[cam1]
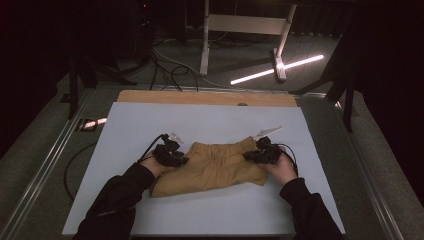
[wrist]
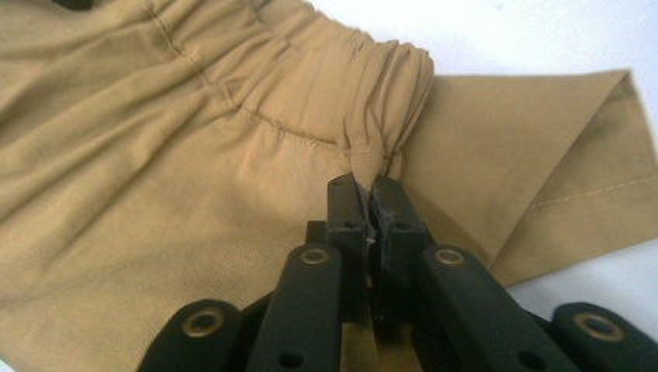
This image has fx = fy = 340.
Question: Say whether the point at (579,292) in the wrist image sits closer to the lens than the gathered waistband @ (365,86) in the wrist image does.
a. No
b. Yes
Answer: b

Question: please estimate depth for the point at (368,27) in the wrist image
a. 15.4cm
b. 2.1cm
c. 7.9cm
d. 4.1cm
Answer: a

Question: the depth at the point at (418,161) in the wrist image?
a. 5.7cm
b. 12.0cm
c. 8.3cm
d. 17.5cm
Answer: b

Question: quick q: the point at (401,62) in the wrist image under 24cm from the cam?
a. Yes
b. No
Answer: a

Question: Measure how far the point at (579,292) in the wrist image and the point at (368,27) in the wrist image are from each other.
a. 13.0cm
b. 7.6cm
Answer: a

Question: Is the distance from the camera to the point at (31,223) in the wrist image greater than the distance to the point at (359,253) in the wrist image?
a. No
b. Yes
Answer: b

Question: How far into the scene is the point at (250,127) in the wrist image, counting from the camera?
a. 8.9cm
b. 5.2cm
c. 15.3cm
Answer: c

